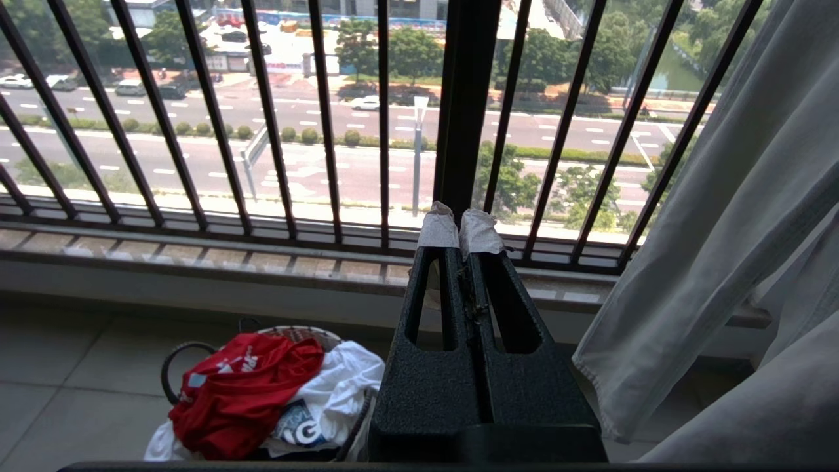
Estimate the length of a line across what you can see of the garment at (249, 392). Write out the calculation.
Real size ≈ 17.3 cm
Opposite edges: (206, 358), (279, 416)
Size in the image = √((279 − 206)² + (416 − 358)²) = 93 px
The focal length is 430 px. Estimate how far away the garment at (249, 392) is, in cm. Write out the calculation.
Distance = focal length × real size ÷ size in the image = 430 × 17.3 ÷ 93 = 80.0 cm
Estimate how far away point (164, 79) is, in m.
0.911
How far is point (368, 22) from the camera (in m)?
0.802
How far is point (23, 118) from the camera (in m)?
1.022
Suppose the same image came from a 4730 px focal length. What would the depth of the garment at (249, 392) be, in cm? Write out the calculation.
Distance = focal length × real size ÷ size in the image = 4730 × 17.3 ÷ 93 = 879.9 cm
